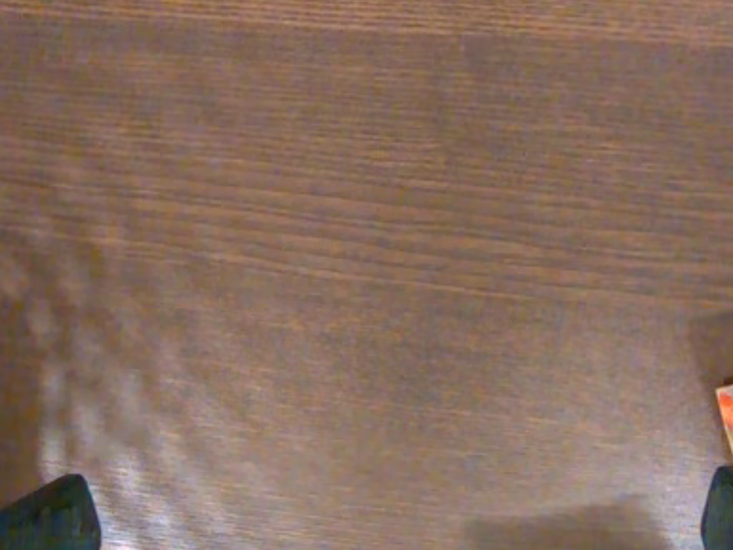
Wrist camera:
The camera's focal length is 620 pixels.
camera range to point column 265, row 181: 273 mm
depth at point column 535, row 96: 247 mm
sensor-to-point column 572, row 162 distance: 247 mm
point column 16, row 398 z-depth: 312 mm
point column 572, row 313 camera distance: 254 mm
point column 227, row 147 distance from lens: 275 mm
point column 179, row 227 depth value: 284 mm
